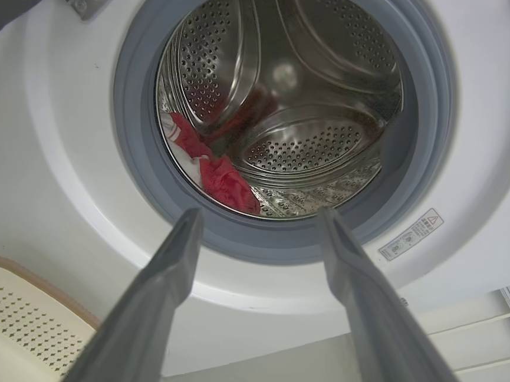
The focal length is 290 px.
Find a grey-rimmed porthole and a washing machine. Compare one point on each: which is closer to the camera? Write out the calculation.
Grey-rimmed porthole: at (318, 78), depth ≈ 62.6 cm
Washing machine: at (412, 111), depth ≈ 29.4 cm
Depths: 29.4 < 62.6
Closer to the camera: washing machine
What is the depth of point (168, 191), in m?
0.369
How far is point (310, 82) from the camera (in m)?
0.634
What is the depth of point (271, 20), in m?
0.575
